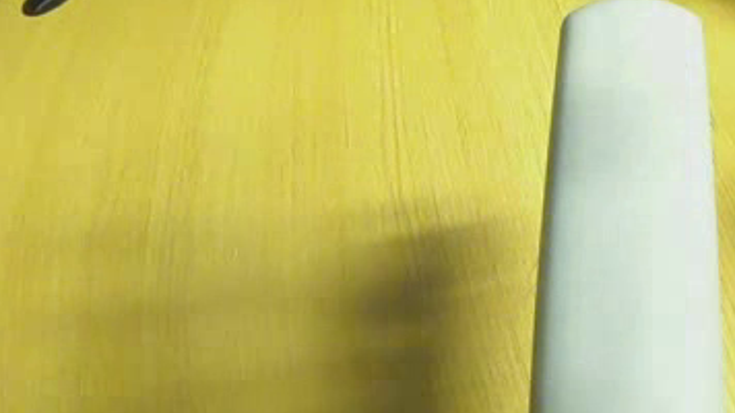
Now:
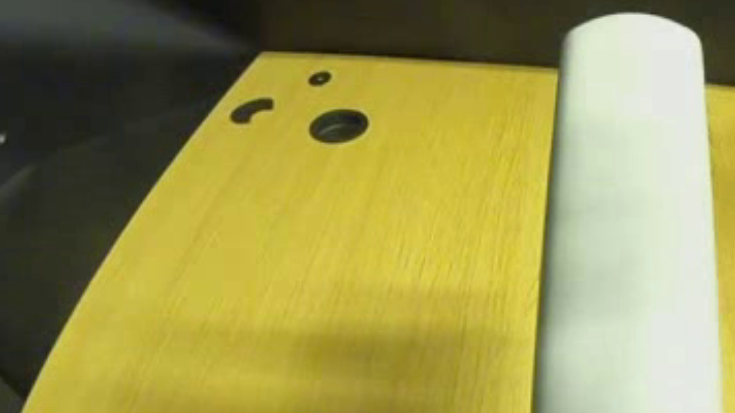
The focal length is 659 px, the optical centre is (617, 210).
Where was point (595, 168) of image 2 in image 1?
moved
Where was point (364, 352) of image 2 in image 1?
[70, 226]
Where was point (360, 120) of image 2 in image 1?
out of view
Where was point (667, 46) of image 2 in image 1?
moved
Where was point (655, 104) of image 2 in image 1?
moved
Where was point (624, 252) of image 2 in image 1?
moved
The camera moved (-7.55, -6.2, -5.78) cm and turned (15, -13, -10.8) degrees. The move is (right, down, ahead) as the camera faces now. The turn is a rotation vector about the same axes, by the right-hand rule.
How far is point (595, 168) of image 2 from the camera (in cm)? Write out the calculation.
Same point in image 1: it moved, so can't triangulate
Estimated depth ≈ 12.8 cm
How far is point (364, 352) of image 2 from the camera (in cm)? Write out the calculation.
Same point in image 1: (70, 226)
Lens distortion: too large to triangulate
Estimated depth ≈ 37.8 cm
